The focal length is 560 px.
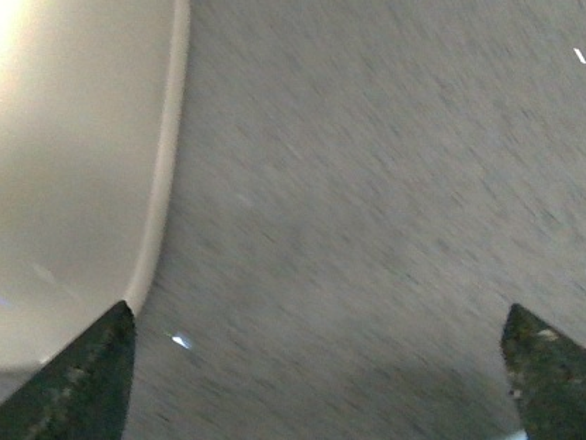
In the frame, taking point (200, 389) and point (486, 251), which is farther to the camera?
point (486, 251)

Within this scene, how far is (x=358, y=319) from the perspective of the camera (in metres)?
0.248

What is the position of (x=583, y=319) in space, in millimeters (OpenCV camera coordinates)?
(132, 45, 262)

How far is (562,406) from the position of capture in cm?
8.5

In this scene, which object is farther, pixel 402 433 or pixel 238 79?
pixel 238 79

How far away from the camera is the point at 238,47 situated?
283 mm

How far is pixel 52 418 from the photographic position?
0.070 m

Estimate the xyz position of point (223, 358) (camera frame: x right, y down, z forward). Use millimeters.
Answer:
(-29, 58, 233)

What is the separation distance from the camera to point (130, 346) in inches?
3.91

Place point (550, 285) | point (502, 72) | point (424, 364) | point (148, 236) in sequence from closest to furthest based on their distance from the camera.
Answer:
point (148, 236), point (424, 364), point (550, 285), point (502, 72)

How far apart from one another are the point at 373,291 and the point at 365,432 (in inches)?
2.34

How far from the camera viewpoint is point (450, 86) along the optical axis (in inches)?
11.63

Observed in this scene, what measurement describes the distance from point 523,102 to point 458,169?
0.188ft

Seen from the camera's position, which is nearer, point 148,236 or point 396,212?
point 148,236

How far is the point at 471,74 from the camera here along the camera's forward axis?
300 mm

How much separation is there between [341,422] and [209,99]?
15.9cm

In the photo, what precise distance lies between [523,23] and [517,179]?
0.096 meters

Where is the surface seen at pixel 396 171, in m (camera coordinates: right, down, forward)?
(0.049, -0.023, 0.274)

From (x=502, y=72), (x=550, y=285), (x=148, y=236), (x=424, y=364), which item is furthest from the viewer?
(x=502, y=72)

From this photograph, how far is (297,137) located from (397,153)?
4.9cm

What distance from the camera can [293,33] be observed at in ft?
0.955

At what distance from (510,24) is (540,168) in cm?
8.6

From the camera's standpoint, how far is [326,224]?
0.260 metres
